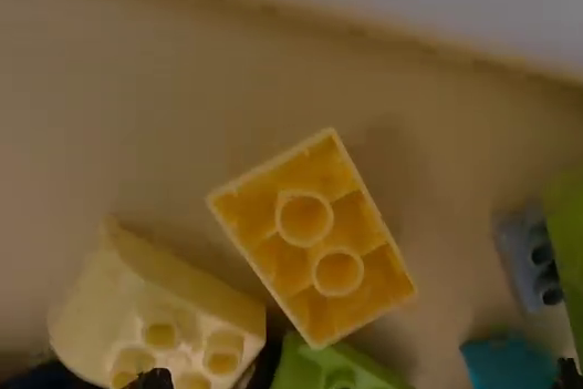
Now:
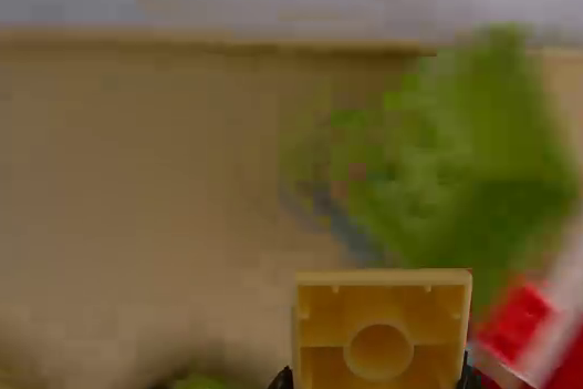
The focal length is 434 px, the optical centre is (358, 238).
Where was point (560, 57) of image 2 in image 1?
out of view
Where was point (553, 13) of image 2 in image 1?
out of view
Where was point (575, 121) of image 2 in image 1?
out of view
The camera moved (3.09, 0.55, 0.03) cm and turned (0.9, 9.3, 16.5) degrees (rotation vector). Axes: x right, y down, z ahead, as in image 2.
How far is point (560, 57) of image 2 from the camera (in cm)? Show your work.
Same point in image 1: out of view, so can't triangulate
Depth by eye ≈ 16.8 cm
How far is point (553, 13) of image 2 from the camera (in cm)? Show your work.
Same point in image 1: out of view, so can't triangulate
Depth by eye ≈ 16.2 cm
